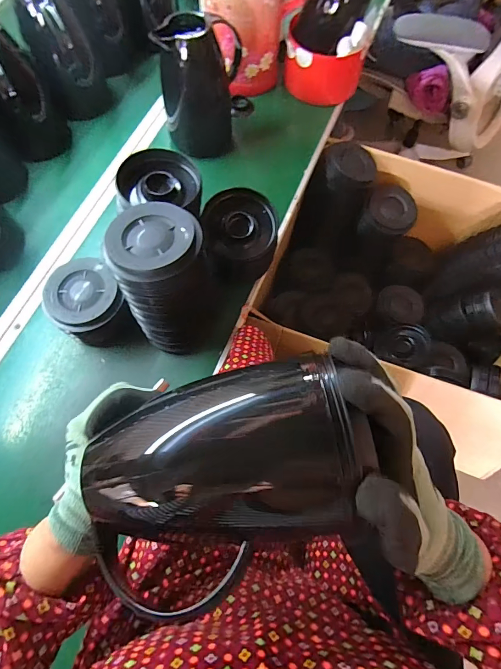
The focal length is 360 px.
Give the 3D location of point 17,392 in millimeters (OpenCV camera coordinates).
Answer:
(-370, 92, 569)

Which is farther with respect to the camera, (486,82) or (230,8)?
(486,82)

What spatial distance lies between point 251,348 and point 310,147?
0.519m

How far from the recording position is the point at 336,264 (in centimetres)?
92.9

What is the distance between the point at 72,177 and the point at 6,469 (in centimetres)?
55.3

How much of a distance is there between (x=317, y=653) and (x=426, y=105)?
1.419 m

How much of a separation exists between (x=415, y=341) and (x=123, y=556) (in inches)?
28.75

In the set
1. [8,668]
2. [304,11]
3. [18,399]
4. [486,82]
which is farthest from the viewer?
[486,82]

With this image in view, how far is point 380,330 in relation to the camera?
894mm

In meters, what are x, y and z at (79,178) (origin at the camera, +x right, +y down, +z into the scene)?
(-0.346, -0.315, 0.731)

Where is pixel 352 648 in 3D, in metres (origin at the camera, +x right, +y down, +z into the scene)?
(0.076, 0.234, 0.263)

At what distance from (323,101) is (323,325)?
51.6 centimetres

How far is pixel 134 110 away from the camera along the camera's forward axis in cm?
79.6

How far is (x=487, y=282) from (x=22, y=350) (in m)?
0.978

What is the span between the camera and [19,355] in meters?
0.592

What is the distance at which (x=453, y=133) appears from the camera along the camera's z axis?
1194 millimetres

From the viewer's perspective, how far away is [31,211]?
68.7 cm

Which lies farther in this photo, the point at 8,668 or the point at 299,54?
the point at 299,54

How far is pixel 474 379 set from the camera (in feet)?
2.485

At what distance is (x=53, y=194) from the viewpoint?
27.95 inches

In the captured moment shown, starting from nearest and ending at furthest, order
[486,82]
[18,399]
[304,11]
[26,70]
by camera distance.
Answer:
[18,399] → [26,70] → [304,11] → [486,82]

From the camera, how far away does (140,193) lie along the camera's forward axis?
1.764 ft

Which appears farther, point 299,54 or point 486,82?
point 486,82
